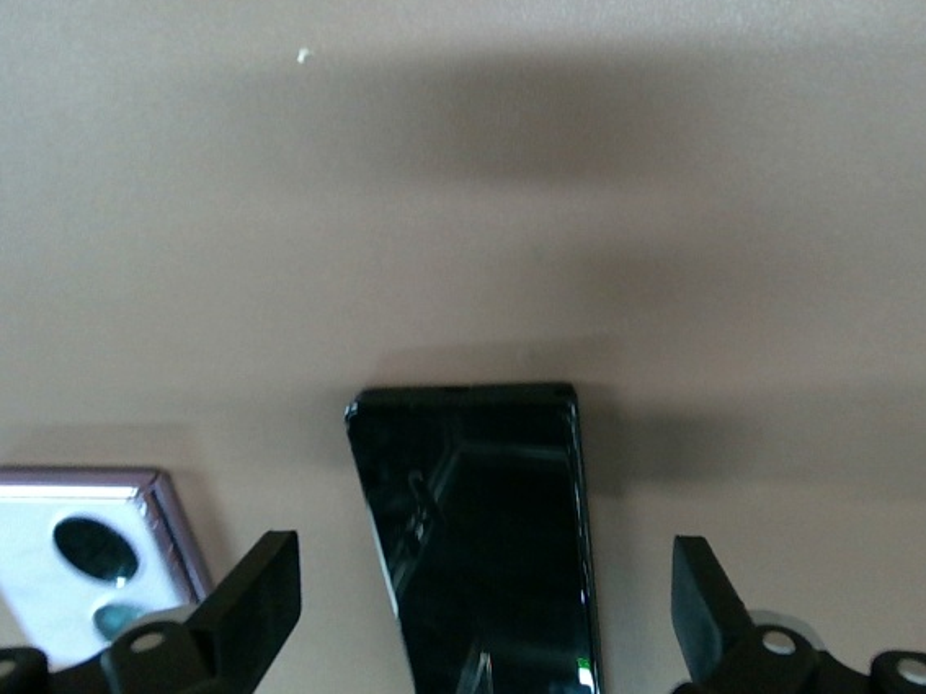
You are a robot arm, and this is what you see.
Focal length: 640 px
**Question:** If the image were flipped top-to-bottom, would the slab at column 474, row 549 lie to the left or right of the lilac-white phone at column 84, row 562?
**Answer:** Right

**Question:** If someone meant to list the lilac-white phone at column 84, row 562 and the slab at column 474, row 549 from right to left but mistakenly went left to right, which would they name first, the lilac-white phone at column 84, row 562 or the slab at column 474, row 549?
**Answer:** The lilac-white phone

